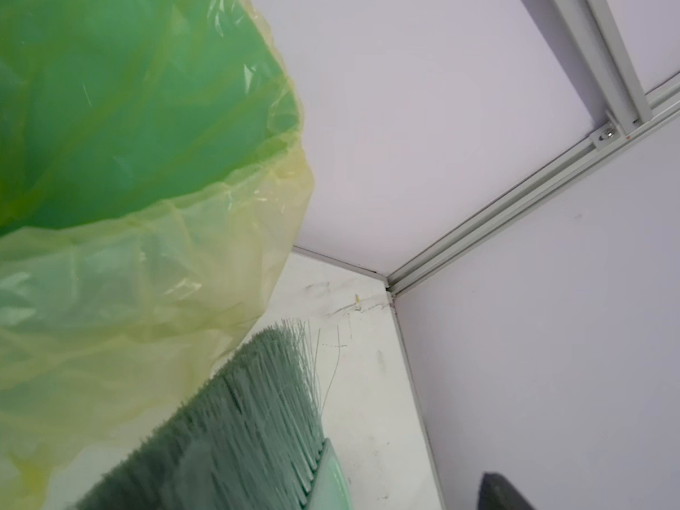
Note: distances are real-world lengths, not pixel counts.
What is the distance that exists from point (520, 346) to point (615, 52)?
337 mm

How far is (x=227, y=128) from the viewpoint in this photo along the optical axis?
19.0cm

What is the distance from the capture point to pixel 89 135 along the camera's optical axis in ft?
0.775

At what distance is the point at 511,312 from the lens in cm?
54.4

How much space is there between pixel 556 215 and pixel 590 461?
11.61 inches

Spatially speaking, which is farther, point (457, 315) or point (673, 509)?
point (457, 315)

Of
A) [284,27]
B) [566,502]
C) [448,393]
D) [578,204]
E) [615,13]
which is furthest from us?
[448,393]

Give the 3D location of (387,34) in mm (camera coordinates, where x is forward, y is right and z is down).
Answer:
(347, 42, -180)

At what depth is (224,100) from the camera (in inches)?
7.47

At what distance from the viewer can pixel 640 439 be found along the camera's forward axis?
405mm

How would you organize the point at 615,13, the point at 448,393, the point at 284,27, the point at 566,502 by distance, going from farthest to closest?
the point at 448,393 > the point at 566,502 > the point at 615,13 > the point at 284,27

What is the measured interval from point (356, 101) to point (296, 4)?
0.340 ft

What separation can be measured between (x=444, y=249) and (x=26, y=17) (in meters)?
0.549

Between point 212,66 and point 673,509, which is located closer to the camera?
point 212,66

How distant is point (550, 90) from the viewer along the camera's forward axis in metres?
0.429

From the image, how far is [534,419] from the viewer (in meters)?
0.488

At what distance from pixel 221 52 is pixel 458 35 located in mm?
257

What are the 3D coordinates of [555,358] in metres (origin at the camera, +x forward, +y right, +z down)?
(0.487, 0.282, 0.127)

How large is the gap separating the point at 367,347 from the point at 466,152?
275 mm

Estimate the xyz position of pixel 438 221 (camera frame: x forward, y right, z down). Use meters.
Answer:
(0.594, 0.153, -0.047)

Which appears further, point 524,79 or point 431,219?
point 431,219

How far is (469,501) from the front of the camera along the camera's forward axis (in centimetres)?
52.3

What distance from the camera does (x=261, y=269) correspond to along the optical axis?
13.3cm
